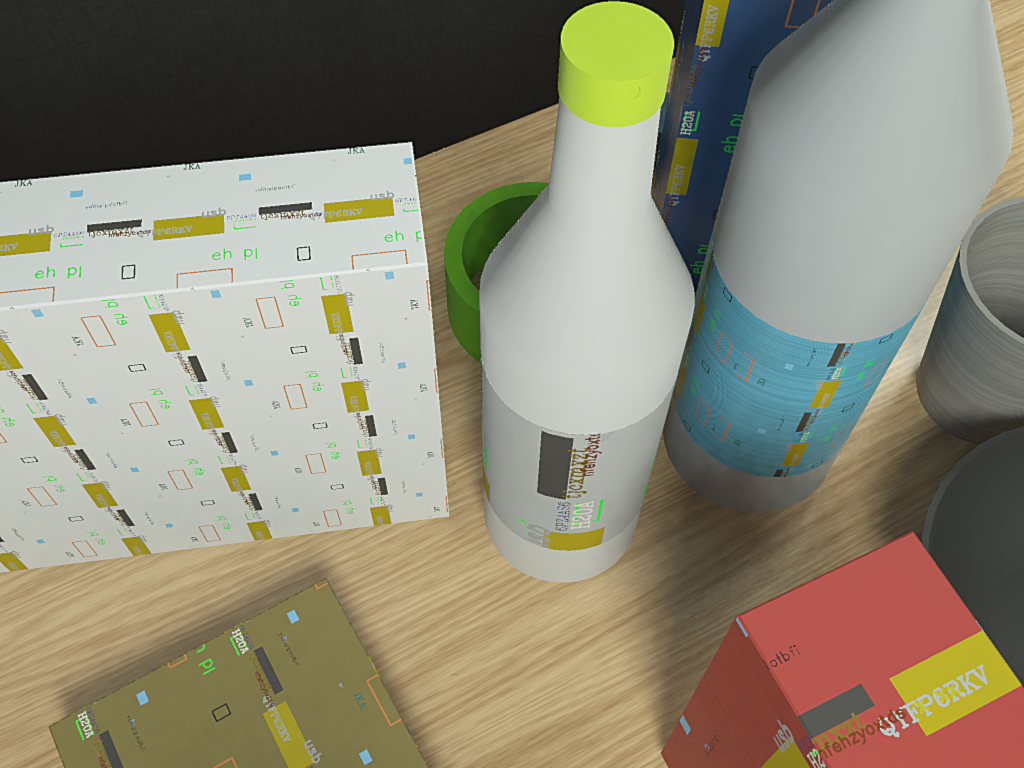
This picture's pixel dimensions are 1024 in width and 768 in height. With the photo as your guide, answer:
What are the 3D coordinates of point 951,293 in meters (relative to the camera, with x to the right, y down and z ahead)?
(0.204, -0.042, 0.523)

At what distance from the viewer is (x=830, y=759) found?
319 mm

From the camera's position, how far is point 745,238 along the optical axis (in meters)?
0.41

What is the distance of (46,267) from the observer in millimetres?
374

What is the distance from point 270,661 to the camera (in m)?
0.49

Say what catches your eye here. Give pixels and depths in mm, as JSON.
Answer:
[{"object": "bottle", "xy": [584, 314], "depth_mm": 362}]

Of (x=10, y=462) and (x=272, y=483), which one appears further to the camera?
(x=272, y=483)

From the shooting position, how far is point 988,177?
1.191ft

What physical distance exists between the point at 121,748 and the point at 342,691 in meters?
0.09

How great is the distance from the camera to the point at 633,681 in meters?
0.51

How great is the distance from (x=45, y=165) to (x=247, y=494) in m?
0.54

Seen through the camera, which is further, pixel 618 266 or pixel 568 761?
pixel 568 761

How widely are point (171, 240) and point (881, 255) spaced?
0.784 ft

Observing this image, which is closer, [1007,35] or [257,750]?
[257,750]

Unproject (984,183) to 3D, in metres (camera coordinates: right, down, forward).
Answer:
(0.152, -0.065, 0.363)

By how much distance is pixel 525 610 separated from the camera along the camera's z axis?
53.1 centimetres

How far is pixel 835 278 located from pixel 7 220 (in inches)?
11.23

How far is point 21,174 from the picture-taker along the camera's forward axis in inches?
36.01
